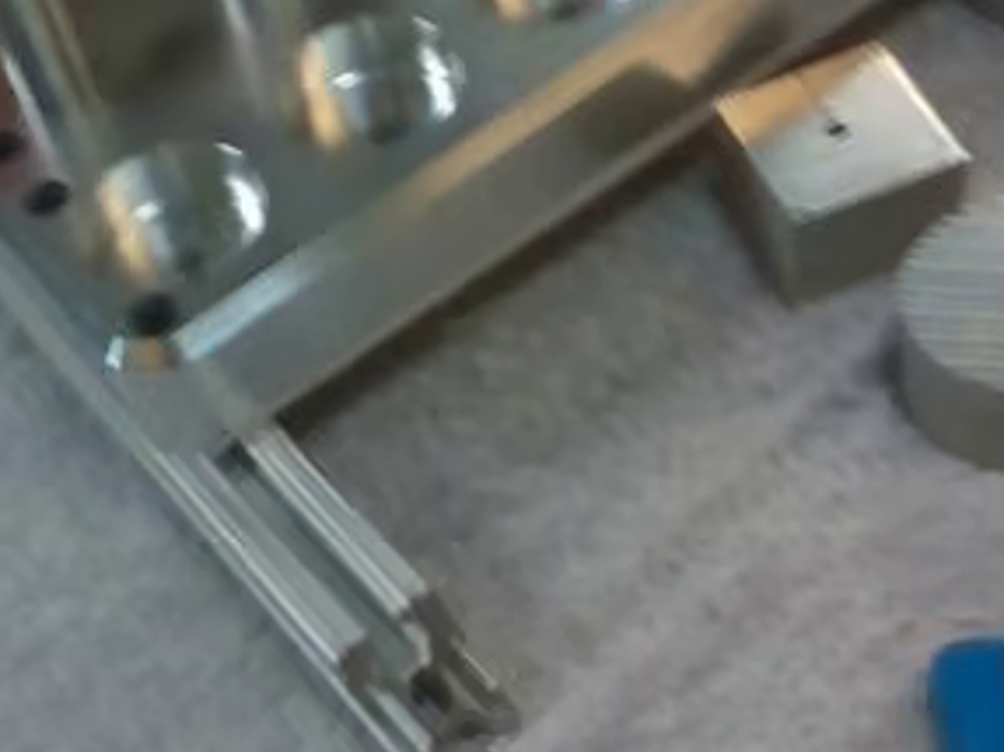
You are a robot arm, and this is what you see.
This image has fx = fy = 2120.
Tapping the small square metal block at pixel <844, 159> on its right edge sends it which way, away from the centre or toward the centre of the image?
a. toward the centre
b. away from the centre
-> a. toward the centre
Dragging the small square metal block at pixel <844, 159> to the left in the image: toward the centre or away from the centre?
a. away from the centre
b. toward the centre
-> b. toward the centre
